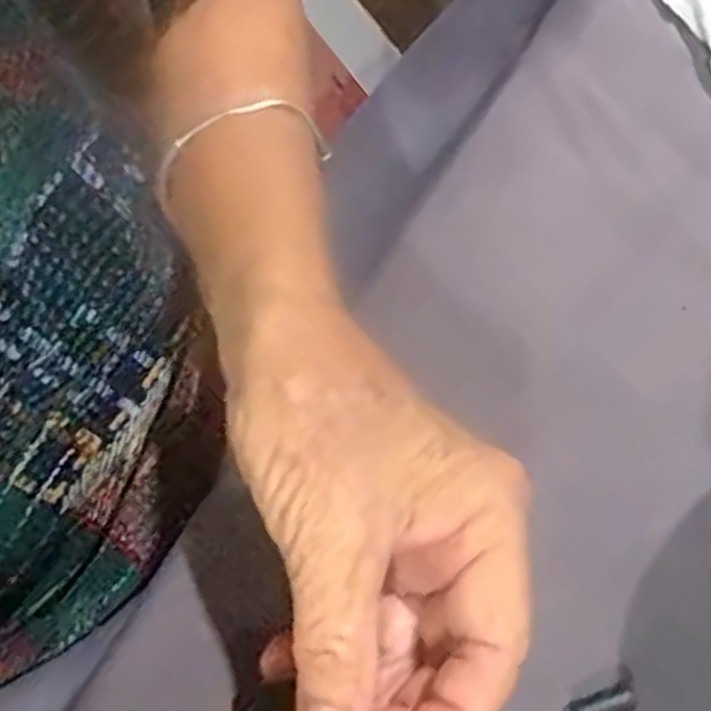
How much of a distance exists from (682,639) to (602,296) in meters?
0.122

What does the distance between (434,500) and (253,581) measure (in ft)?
0.291

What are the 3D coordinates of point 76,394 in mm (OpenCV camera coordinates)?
(-91, 13, 275)

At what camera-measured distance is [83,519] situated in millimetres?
308

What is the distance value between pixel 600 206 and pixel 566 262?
0.092 ft

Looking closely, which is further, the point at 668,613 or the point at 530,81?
the point at 530,81

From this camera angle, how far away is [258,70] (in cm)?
28.3

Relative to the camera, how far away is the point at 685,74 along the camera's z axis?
33.7 centimetres

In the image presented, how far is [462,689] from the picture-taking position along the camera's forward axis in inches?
7.87

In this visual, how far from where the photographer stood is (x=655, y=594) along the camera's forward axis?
0.261m

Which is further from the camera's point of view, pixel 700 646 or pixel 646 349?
pixel 646 349

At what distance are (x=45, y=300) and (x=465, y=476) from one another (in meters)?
0.133

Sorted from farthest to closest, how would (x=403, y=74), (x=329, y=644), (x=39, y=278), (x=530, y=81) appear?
(x=403, y=74) → (x=530, y=81) → (x=39, y=278) → (x=329, y=644)

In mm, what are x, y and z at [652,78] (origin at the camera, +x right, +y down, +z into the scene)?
(118, -110, 336)

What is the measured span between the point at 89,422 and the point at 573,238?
186 mm

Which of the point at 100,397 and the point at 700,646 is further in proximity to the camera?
the point at 100,397

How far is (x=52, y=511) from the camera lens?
29.4 cm

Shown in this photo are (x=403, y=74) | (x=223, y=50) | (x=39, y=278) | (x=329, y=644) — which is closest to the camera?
(x=329, y=644)

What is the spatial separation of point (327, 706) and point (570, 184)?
0.214 m

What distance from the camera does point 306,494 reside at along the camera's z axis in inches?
7.89

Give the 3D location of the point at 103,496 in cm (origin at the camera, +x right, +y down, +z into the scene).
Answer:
(-9.4, 5.3, 31.1)

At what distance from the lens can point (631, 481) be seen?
276mm

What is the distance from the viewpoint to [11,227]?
229 mm
